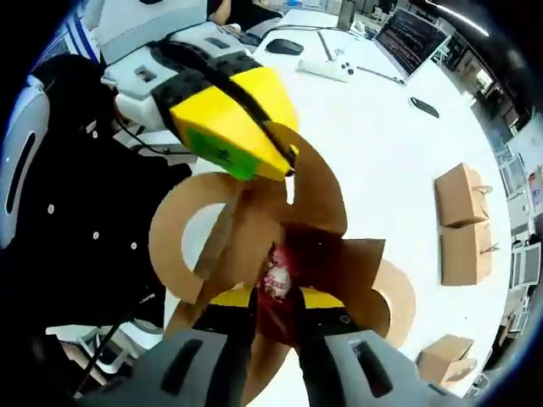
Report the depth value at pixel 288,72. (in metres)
Depth: 0.317 m.
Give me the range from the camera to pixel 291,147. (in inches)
I'd say 2.5 in.
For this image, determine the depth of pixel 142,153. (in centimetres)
Depth: 41.2 cm.
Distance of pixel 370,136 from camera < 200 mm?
no
